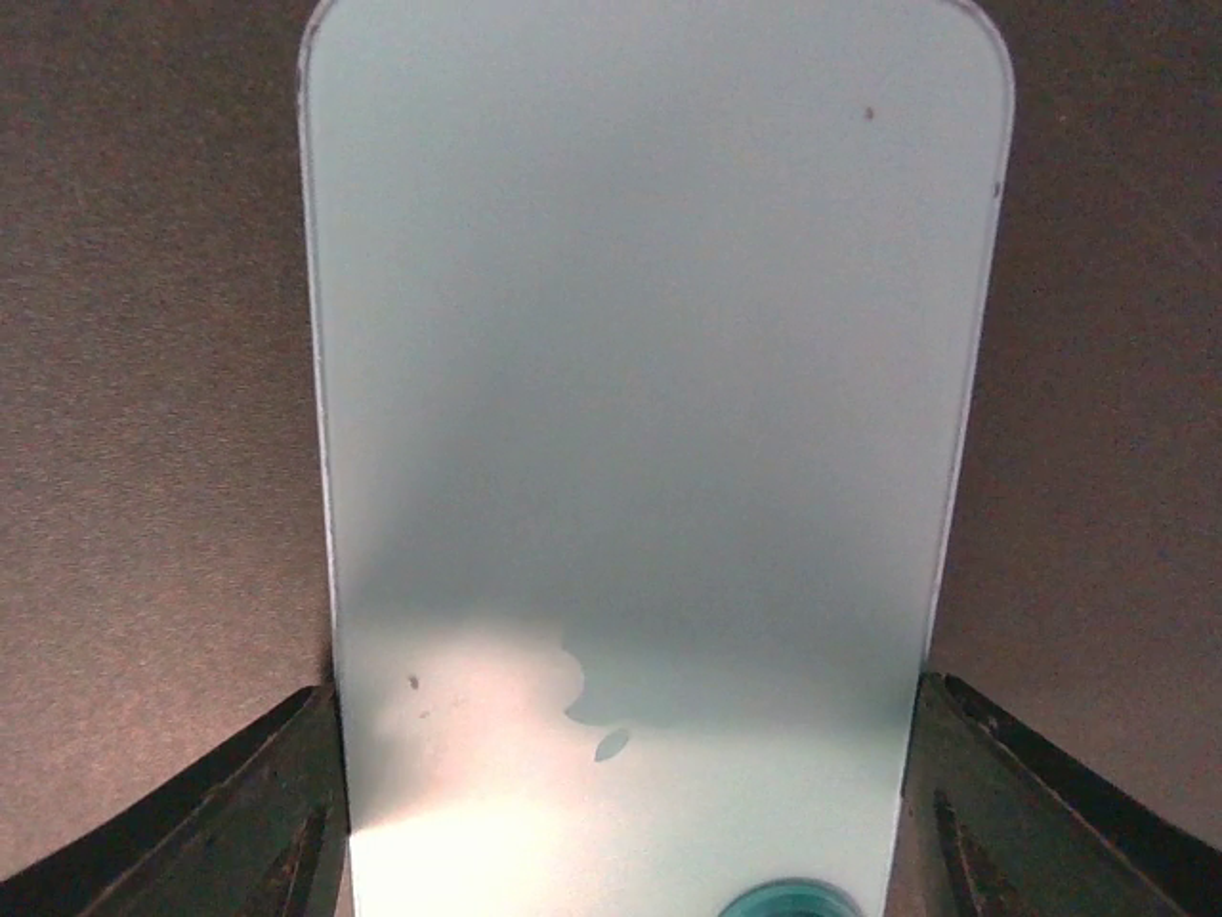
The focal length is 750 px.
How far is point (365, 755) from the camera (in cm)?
8.8
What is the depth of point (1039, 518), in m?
0.096
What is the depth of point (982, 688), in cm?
10.2
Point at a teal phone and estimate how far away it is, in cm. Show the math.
Pixel: (650, 383)
Edge pixels: (321, 458), (959, 458)
Size in the image = 959 − 321 = 638 px
True size ≈ 7.1 cm
Depth = focal length × true size / size in the image = 750 × 7.1 / 638 = 8.3 cm
